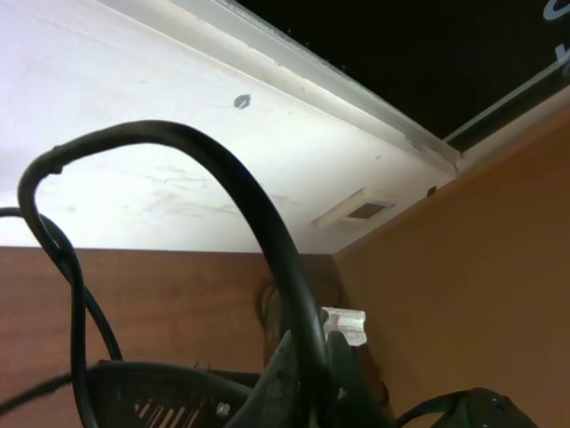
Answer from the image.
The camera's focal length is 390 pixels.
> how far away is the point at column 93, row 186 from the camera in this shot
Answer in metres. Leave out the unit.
0.448
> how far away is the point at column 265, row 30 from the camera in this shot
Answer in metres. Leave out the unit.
0.379
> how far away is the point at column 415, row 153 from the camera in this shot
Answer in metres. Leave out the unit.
0.635
